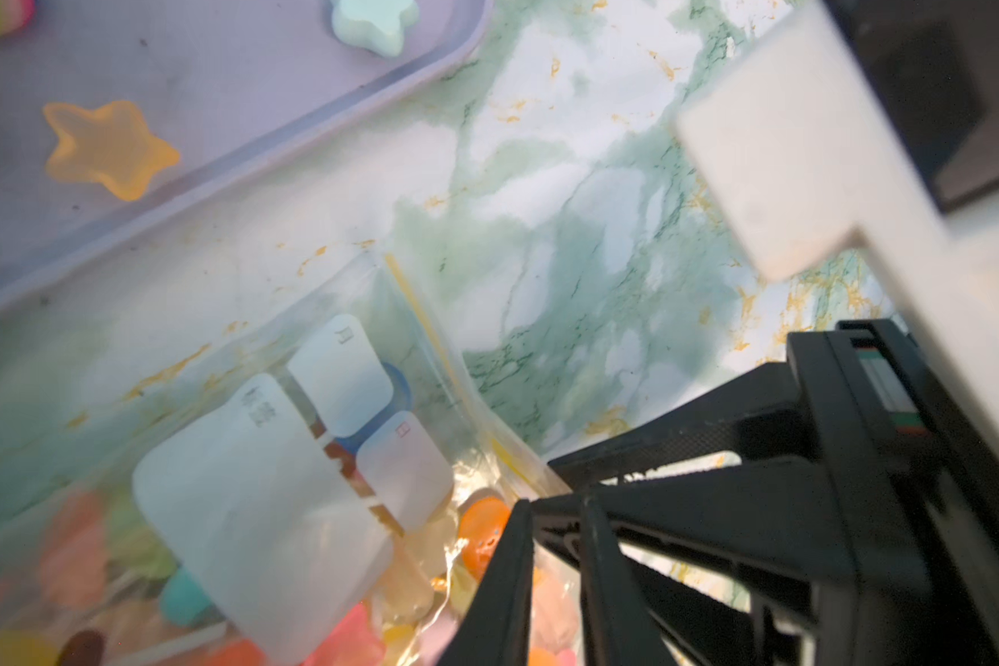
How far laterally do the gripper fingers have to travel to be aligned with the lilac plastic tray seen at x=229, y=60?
3.3 inches left

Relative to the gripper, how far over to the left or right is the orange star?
3.9 inches left

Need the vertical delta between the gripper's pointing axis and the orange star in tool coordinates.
3.1 inches up

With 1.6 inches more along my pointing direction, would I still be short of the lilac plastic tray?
yes

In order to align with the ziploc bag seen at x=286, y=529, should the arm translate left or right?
left

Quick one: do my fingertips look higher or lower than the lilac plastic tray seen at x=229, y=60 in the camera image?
lower

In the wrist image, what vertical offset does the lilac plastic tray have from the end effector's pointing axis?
3.8 inches up

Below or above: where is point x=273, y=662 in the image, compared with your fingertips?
below

